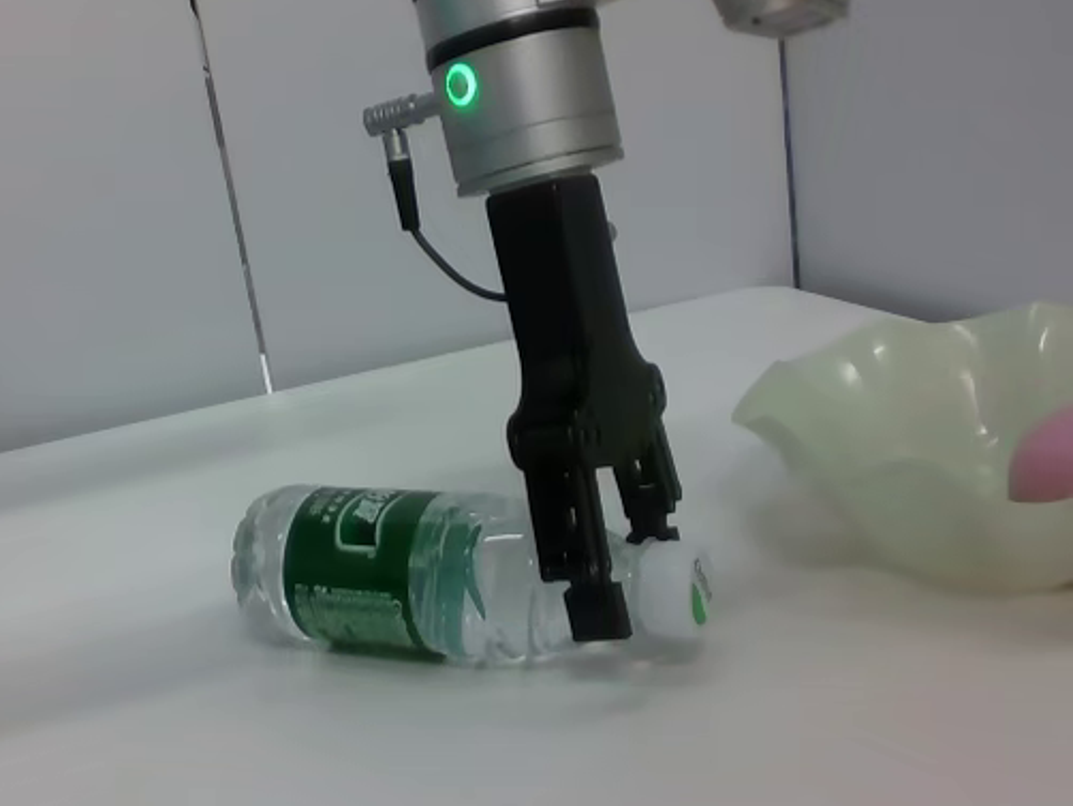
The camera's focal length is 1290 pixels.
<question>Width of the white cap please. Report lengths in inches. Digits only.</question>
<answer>0.9</answer>
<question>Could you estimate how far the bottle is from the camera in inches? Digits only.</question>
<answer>18.3</answer>
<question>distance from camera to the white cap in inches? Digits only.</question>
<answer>16.7</answer>
